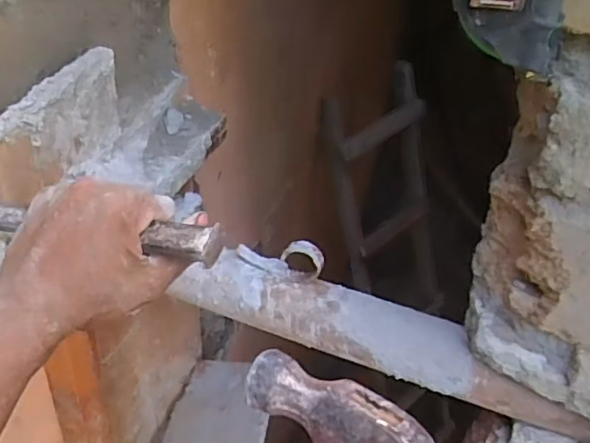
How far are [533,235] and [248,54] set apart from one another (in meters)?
0.743

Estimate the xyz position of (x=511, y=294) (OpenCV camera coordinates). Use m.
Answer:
(0.202, 0.068, 0.540)

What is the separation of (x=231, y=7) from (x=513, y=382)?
2.441 feet

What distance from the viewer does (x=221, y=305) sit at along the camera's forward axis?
64.5 centimetres

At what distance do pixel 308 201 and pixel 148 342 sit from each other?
0.927m

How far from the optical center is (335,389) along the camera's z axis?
0.880 feet

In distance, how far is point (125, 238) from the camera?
358 millimetres

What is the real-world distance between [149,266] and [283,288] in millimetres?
282

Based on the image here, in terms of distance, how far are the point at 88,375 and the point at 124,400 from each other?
0.940ft

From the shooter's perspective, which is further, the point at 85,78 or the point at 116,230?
the point at 85,78

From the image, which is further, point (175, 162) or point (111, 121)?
point (175, 162)

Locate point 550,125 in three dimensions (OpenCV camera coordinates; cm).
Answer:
(18.1, -6.9, 40.7)

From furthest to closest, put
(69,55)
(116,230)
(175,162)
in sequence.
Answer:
(175,162) → (69,55) → (116,230)

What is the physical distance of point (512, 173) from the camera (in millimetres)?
485

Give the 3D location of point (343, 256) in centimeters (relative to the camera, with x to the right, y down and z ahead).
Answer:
(15.1, 10.7, 180.7)

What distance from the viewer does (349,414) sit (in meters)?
0.256

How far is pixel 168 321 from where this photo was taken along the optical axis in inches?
38.44

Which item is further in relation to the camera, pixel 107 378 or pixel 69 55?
pixel 107 378

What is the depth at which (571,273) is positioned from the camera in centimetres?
47.3

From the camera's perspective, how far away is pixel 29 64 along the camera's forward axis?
0.568 metres

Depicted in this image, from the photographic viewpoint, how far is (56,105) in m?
0.567

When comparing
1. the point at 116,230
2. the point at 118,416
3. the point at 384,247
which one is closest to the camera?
the point at 116,230

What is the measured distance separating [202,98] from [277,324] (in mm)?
439
